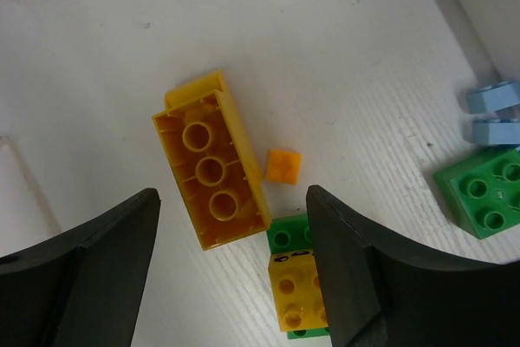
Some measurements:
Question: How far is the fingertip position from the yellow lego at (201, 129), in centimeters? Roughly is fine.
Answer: The distance from the fingertips to the yellow lego at (201, 129) is 3 cm.

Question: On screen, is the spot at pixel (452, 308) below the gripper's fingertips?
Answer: Yes.

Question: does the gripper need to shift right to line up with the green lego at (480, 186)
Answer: yes

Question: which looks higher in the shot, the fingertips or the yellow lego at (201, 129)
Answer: In the shot, the yellow lego at (201, 129) appears higher than the fingertips.

